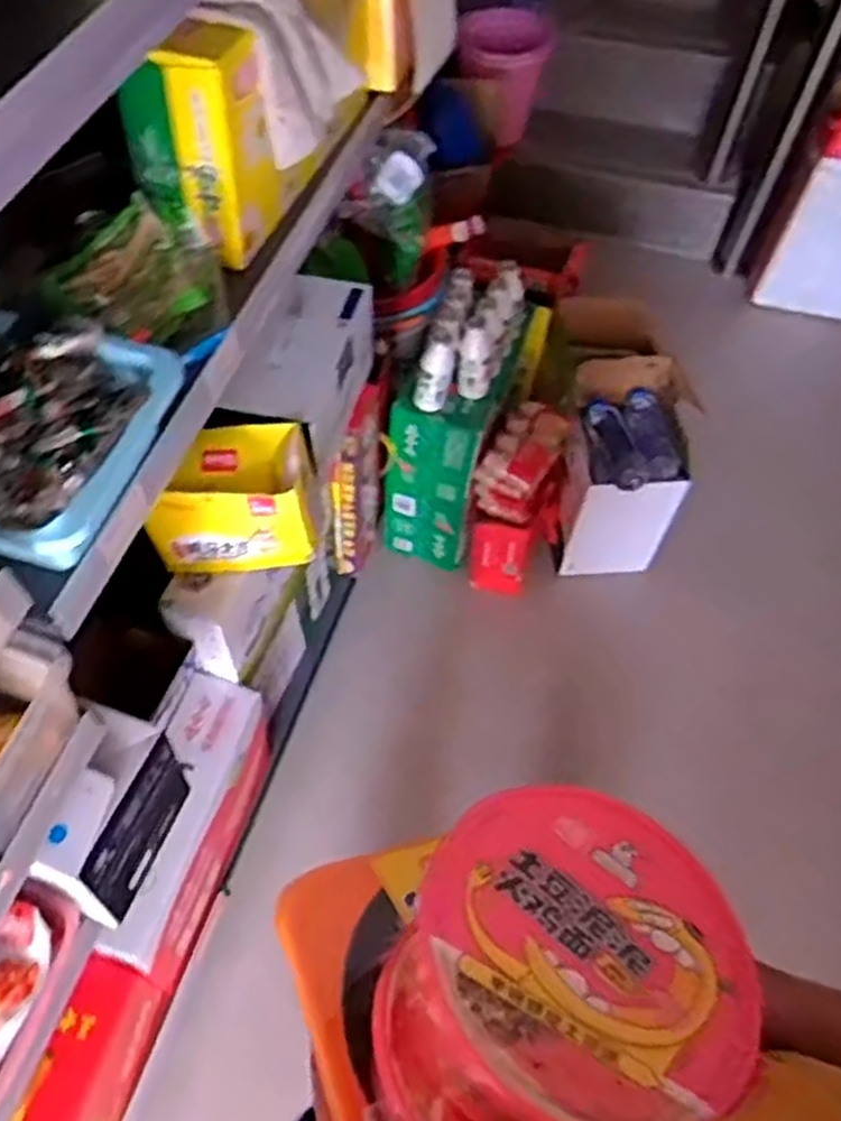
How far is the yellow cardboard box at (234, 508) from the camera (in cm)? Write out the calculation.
Opposite edges: (144, 523), (324, 522)
Real span ~ 22.3 cm
Span in pixels = sqrt((324 - 144)**2 + (523 - 522)**2) = 180 px
Focal length ~ 860 px
Distance from the camera = focal length * real span / span in pixels = 860 * 22.3 / 180 = 106.5 cm
